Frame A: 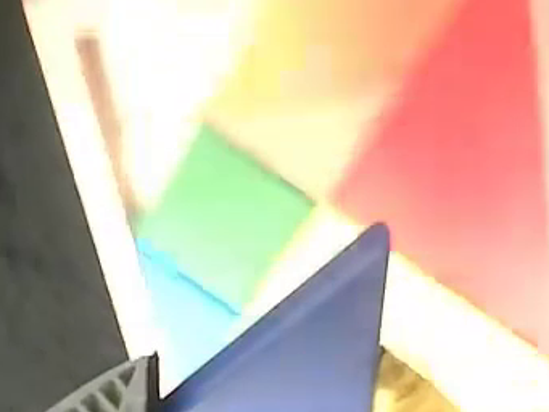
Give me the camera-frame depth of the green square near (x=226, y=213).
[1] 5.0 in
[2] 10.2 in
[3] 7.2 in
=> 3
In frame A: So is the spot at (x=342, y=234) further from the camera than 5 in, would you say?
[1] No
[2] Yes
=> 2
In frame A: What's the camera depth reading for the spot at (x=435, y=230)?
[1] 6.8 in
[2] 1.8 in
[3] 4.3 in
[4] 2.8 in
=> 1
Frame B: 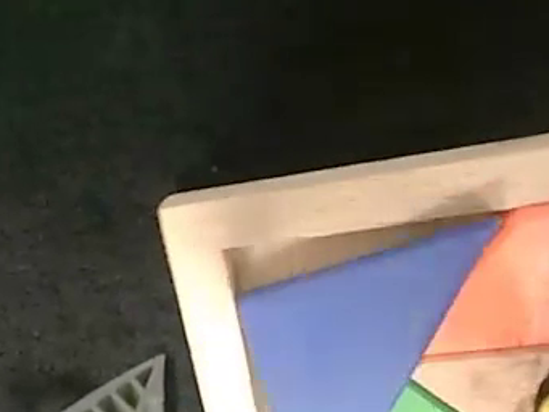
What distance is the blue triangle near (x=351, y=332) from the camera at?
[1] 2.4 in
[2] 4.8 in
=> 2
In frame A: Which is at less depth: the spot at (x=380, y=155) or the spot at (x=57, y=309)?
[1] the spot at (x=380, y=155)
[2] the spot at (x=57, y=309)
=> 1
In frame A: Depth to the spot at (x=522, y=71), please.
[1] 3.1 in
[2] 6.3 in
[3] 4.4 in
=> 2
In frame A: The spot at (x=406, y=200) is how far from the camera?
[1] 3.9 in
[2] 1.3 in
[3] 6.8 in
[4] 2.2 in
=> 3
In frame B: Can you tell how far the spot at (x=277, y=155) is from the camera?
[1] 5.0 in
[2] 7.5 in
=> 1
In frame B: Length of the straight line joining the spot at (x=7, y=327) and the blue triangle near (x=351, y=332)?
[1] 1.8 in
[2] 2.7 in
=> 2
